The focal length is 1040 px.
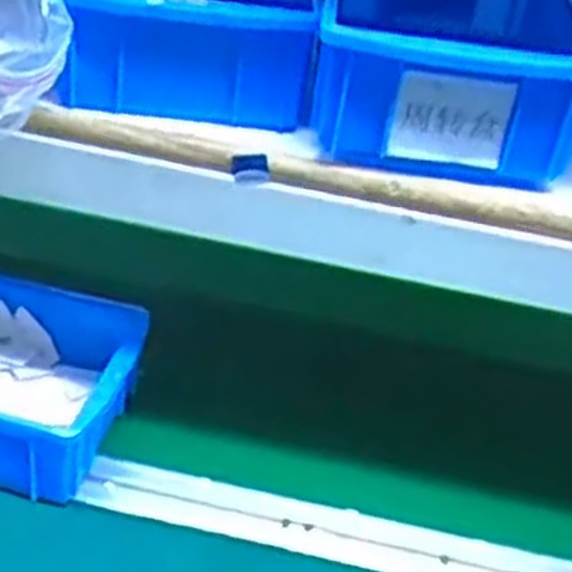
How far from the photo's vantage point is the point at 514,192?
19.97 inches

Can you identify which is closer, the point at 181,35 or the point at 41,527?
the point at 181,35

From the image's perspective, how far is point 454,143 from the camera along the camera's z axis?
0.498 m

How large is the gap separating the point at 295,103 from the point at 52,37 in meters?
0.120

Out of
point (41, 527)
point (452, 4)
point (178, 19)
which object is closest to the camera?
point (178, 19)

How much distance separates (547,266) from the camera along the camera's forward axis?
1.682ft

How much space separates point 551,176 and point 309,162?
0.117 m

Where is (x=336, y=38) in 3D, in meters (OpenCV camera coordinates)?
(0.022, -0.109, 0.469)

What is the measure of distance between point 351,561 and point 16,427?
0.703ft

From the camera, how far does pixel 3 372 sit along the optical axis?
646mm

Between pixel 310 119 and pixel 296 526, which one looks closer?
pixel 310 119

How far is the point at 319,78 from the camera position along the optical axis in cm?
49.2

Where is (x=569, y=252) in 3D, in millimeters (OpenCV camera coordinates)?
(136, -16, 504)

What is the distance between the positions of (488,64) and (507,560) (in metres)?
0.303

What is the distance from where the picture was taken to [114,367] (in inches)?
24.34

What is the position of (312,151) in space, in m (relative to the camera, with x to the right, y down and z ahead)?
(0.013, -0.065, 0.513)

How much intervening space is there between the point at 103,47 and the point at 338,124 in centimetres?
11.8

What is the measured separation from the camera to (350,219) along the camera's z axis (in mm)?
525

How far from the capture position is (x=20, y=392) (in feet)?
2.122

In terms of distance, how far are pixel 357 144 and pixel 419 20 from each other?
7.27 inches

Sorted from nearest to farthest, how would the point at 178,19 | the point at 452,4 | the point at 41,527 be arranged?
the point at 178,19 < the point at 41,527 < the point at 452,4

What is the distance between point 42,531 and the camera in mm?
576

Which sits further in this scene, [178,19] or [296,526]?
[296,526]
